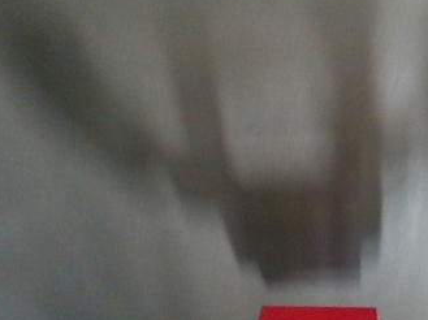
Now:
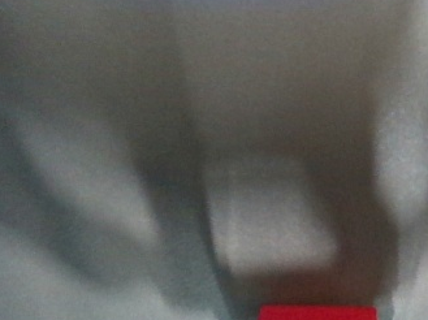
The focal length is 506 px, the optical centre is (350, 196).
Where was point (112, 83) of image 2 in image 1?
[170, 311]
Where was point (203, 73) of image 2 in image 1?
[217, 306]
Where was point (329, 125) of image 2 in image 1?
out of view
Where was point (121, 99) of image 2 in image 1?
[174, 317]
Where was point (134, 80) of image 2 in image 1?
[181, 309]
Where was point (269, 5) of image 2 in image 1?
[248, 279]
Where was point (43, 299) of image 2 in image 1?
out of view
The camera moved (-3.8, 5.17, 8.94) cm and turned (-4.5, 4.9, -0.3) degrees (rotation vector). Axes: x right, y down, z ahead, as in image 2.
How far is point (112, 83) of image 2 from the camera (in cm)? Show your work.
Same point in image 1: (170, 311)
Lens distortion: small
Without the rotation = (170, 311) rotated by (4.5, -4.9, 0.3) degrees = (122, 272)
Shift in y = 272 − 83 = 189 px
Pixels from centre = 272 − 196 = 76 px
Depth = (focal length × move down − pixels from centre × move ahead) ÷ shift = (506 × 5.17 − 76 × 8.94) ÷ 189 = (2616.02 − 679.44) ÷ 189 = 1936.58 ÷ 189 = 10.2 cm
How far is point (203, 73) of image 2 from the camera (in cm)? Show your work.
Same point in image 1: (217, 306)
Lens distortion: small
Without the rotation = (217, 306) rotated by (4.5, -4.9, 0.3) degrees = (171, 267)
Shift in y = 267 − 73 = 194 px
Pixels from centre = 267 − 196 = 71 px
Depth = (focal length × move down − pixels from centre × move ahead) ÷ shift = (506 × 5.17 − 71 × 8.94) ÷ 194 = (2616.02 − 634.74) ÷ 194 = 1981.28 ÷ 194 = 10.2 cm
